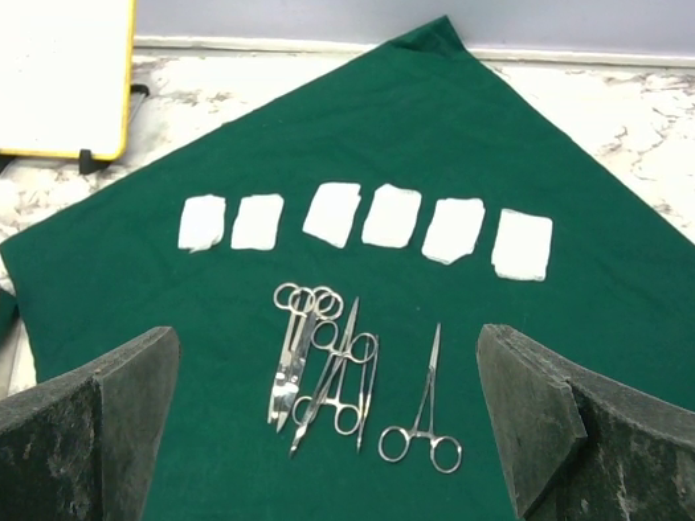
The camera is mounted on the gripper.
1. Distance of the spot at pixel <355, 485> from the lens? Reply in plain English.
The camera is separated from the spot at pixel <355, 485> by 40.8 cm.
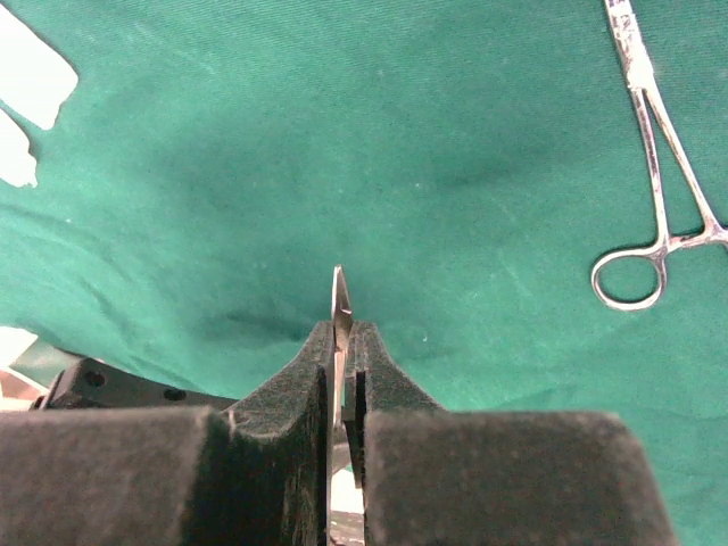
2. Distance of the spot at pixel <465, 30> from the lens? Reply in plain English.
The camera is separated from the spot at pixel <465, 30> by 12.6 cm.
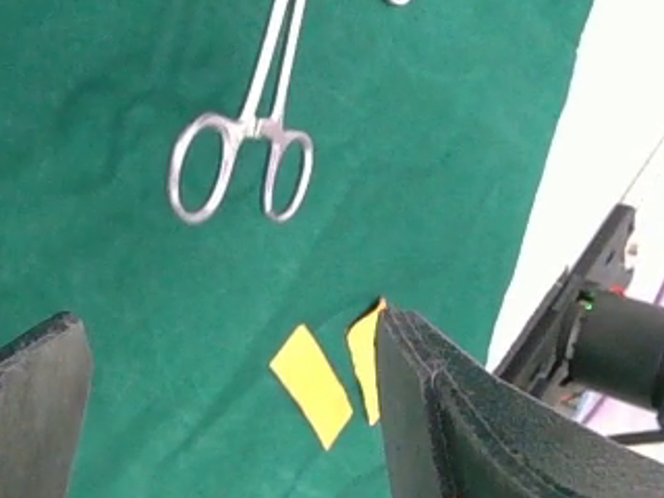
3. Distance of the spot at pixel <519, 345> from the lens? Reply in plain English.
The camera is separated from the spot at pixel <519, 345> by 48.6 cm.
